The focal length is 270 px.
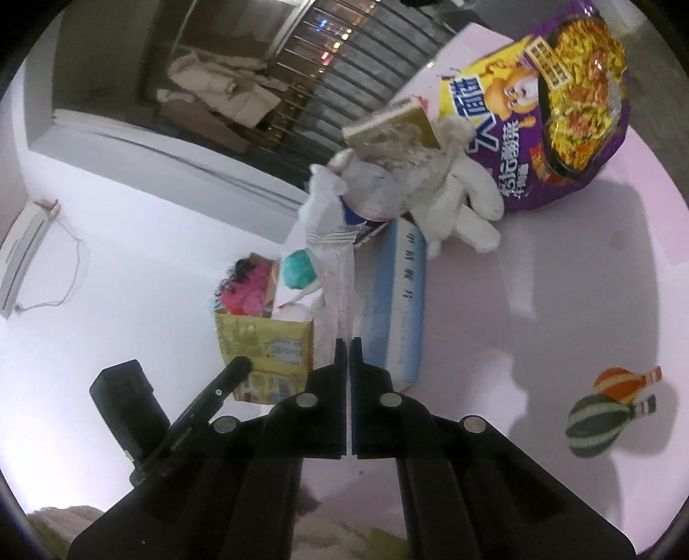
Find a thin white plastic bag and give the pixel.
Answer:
(336, 275)

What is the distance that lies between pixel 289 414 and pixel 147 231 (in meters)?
1.682

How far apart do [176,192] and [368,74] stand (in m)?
1.786

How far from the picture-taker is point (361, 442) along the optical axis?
6.3 centimetres

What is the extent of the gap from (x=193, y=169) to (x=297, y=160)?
1.337 meters

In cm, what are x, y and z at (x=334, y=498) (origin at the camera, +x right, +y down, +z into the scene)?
(-1.5, 17.3, 16.1)

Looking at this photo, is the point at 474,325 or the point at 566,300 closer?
the point at 566,300

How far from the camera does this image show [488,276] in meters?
0.124

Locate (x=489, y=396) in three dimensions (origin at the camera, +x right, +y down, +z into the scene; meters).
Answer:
(0.063, 0.051, 0.101)

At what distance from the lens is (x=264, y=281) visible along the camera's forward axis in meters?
1.418

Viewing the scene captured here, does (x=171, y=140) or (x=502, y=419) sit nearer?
(x=502, y=419)

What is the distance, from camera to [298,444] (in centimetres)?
5.9

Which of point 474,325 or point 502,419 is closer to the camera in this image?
point 502,419

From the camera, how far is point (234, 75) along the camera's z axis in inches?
52.63

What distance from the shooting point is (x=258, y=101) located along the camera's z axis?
141.8 centimetres

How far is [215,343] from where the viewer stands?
1473 mm

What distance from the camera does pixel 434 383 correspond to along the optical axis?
0.437 ft

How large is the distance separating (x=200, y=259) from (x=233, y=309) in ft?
1.399
